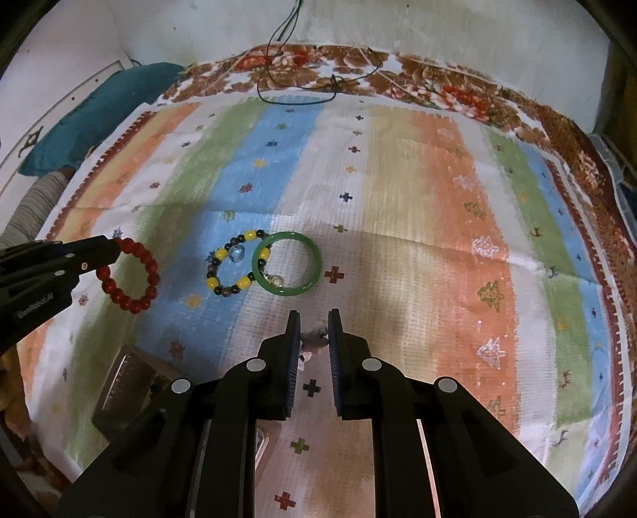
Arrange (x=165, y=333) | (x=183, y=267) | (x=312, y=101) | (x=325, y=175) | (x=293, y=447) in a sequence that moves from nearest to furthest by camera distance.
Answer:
(x=293, y=447) < (x=165, y=333) < (x=183, y=267) < (x=325, y=175) < (x=312, y=101)

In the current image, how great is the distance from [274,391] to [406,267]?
0.22 m

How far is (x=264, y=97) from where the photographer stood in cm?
50.7

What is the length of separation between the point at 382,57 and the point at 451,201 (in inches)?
23.08

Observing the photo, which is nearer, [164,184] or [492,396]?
[492,396]

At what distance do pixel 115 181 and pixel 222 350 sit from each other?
45.3 centimetres

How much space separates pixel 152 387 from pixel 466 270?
36.8 centimetres

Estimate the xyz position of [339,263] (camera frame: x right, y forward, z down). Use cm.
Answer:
(2.3, 25.9, 0.4)

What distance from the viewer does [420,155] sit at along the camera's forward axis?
0.37 metres

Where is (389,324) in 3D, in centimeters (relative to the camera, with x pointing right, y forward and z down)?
(6.8, 22.3, 6.1)

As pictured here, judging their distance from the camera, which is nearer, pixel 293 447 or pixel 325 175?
pixel 293 447

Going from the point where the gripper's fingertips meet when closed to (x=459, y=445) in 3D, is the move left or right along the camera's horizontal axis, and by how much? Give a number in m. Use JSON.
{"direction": "right", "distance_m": 0.035}

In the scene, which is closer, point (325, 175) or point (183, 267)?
point (183, 267)

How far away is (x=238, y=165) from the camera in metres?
0.36

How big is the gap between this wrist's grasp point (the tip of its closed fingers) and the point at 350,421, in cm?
11.4

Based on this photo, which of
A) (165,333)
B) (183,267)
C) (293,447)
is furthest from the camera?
(183,267)

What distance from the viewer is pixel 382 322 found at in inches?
8.82

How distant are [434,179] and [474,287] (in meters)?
0.18

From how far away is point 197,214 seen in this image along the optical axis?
1.006 ft

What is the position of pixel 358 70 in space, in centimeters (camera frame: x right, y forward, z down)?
(11.8, 55.3, -55.5)

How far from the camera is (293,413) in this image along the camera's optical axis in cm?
18.2

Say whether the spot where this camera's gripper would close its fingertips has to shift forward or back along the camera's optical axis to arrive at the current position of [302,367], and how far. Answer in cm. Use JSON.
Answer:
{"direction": "forward", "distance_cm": 7.3}

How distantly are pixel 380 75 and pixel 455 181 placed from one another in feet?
1.48

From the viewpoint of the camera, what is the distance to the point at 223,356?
21.0 centimetres

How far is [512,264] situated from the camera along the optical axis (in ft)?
0.83

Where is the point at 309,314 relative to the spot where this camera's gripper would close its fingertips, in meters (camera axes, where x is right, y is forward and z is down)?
(-0.009, 0.102, 0.015)

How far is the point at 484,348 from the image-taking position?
0.672 ft
